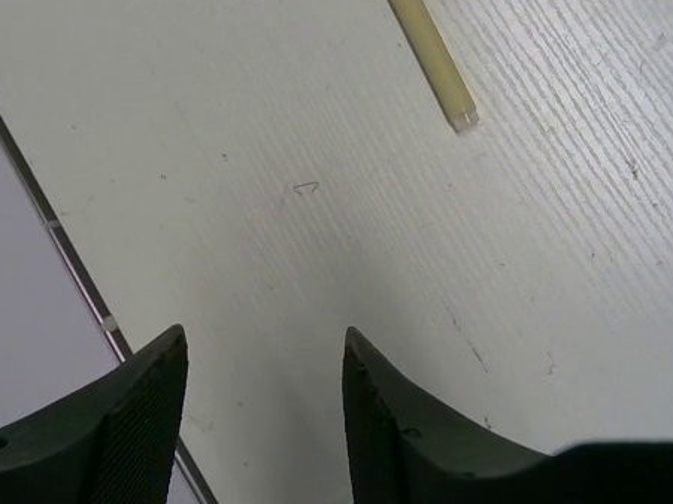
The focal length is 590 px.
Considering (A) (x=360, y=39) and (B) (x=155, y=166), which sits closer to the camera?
(A) (x=360, y=39)

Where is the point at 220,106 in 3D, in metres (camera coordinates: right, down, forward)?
(-0.056, -0.070, 0.281)

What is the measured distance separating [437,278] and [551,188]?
59mm

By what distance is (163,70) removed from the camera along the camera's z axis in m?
0.286

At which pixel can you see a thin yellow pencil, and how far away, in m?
(414, 15), 0.251 m

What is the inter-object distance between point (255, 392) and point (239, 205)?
94mm

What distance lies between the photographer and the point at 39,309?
12.38 inches

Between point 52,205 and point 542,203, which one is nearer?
point 542,203

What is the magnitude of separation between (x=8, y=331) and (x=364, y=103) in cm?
23.8

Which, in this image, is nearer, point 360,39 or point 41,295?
point 360,39

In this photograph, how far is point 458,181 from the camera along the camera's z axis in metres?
0.258

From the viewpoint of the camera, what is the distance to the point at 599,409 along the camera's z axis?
0.829ft

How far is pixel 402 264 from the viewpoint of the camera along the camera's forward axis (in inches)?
10.51

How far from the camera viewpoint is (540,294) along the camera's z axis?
0.254 metres

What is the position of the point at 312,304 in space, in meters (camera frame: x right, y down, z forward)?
(-0.012, 0.025, 0.278)

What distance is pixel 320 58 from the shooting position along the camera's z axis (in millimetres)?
268

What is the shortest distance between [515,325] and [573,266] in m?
0.034

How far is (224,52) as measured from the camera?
0.913ft
